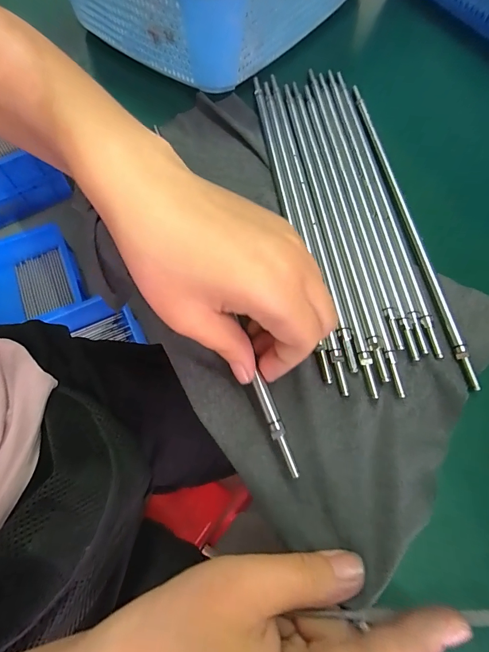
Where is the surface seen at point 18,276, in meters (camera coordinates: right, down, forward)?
(-0.656, -0.144, 1.007)

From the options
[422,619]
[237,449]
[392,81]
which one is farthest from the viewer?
[392,81]

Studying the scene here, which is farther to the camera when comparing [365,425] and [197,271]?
[365,425]

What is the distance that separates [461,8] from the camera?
1.213 ft

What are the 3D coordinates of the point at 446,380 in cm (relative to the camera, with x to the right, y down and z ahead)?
(11.7, 3.1, 20.3)

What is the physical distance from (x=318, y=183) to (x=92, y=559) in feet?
1.080

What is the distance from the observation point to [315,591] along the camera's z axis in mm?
152

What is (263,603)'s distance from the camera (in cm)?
14.8

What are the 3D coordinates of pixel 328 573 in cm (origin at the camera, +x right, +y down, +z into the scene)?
(3.7, 11.0, 15.7)

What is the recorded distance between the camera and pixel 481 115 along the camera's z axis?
0.401 meters

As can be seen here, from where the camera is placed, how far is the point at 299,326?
151mm

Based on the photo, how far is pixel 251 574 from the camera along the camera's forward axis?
0.154m

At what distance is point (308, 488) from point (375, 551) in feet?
0.130

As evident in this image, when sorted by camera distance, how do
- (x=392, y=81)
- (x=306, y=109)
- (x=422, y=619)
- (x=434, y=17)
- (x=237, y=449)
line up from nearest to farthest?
(x=422, y=619)
(x=237, y=449)
(x=306, y=109)
(x=434, y=17)
(x=392, y=81)

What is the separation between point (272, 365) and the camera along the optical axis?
183 mm

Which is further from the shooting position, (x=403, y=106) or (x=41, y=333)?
(x=403, y=106)

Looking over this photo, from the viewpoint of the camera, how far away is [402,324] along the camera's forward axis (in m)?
0.216

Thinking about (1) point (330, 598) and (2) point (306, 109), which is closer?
(1) point (330, 598)

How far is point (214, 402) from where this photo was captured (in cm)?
19.5

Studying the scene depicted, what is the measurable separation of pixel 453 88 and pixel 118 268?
0.436 m

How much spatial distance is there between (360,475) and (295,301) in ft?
0.337

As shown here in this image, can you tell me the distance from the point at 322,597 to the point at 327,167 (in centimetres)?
26.7

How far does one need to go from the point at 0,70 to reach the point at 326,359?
0.750ft
